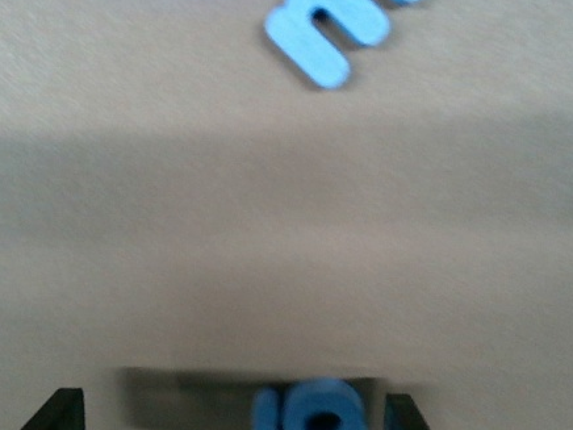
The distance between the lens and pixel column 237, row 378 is 6.1 inches.
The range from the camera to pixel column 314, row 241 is 5.7 inches.
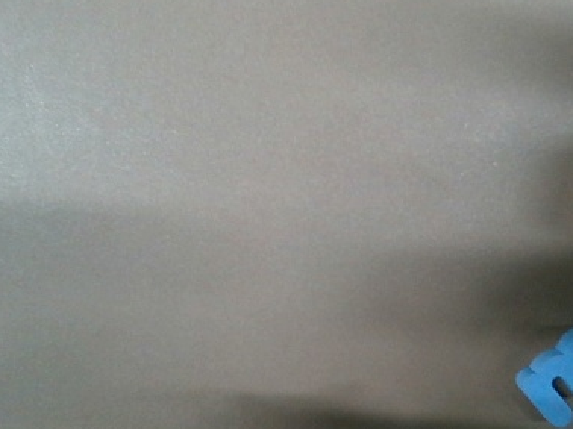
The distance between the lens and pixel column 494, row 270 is 8.3 inches.
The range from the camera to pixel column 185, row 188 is 8.5 inches.
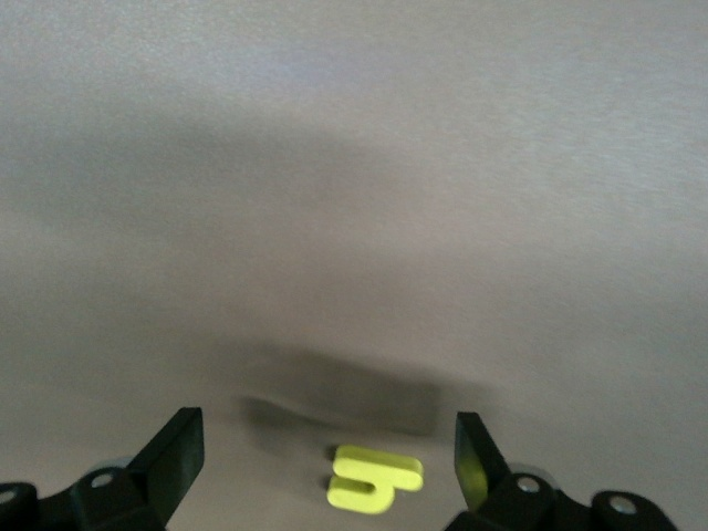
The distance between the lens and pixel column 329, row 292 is 5.9 inches.
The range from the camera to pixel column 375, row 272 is 5.7 inches.
